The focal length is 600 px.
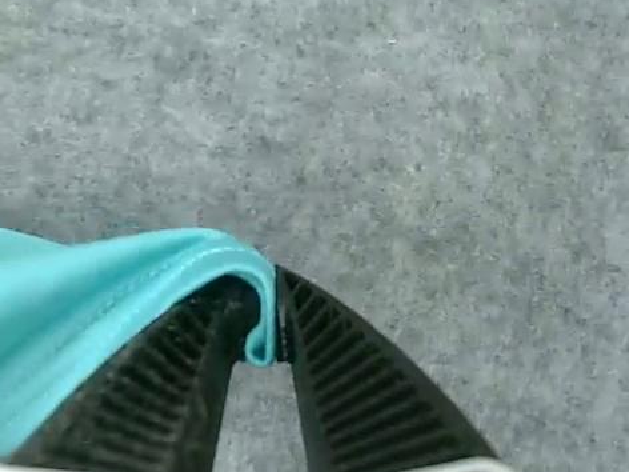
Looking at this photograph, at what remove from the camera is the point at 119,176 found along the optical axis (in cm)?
15.8

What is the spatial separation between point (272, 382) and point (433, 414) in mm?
83

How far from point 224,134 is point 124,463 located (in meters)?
0.100

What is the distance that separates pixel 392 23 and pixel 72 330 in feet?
0.396

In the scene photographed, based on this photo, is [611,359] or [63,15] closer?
[63,15]

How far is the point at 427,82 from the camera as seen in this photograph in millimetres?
179

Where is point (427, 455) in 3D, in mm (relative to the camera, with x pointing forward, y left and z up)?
(86, -16, -30)

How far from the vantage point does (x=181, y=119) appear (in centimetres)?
16.2

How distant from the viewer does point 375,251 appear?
17.7 cm

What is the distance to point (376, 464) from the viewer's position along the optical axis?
3.36 inches

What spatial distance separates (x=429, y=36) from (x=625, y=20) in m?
0.066

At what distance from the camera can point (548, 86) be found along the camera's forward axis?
0.619ft

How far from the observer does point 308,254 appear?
17.1 centimetres

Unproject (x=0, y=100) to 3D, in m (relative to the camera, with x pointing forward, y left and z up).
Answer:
(0.151, 0.081, 0.035)

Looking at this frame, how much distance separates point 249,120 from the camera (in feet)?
0.544

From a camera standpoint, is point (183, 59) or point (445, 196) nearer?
point (183, 59)
